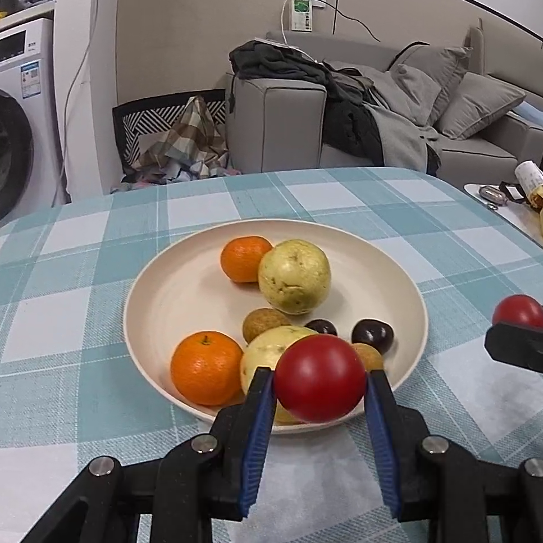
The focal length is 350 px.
Is a left pan the correct fix for the cream plate at [181, 295] being off-centre?
yes
Which half of the picture would contain the part of the cream plate at [181, 295], right or left, after a flip that keeps the top and bottom edges where they are?
right
